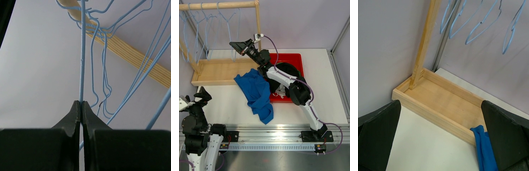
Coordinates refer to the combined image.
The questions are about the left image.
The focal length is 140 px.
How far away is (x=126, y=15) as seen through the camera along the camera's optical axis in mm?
472

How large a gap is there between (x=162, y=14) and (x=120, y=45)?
0.16 meters

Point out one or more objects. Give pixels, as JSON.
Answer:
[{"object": "blue hanger", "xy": [82, 53]}]

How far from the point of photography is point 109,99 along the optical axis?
0.54 meters

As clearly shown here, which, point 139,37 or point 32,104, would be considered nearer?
point 139,37

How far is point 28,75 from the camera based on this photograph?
620 millimetres

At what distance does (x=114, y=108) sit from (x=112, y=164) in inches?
20.75

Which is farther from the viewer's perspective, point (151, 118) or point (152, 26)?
point (151, 118)

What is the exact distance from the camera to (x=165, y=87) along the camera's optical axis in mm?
477

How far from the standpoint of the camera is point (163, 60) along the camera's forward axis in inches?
18.08

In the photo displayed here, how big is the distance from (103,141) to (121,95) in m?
0.51

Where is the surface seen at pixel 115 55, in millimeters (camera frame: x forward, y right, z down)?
(505, 107, -107)

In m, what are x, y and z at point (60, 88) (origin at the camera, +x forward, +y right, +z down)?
(0.587, -0.104, 0.014)

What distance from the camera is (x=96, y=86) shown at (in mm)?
545

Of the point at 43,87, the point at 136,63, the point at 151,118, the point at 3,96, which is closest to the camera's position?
the point at 136,63

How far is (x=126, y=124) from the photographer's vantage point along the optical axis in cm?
53.8

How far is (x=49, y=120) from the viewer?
62.8 centimetres

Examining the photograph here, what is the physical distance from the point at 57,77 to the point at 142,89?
13.14 inches
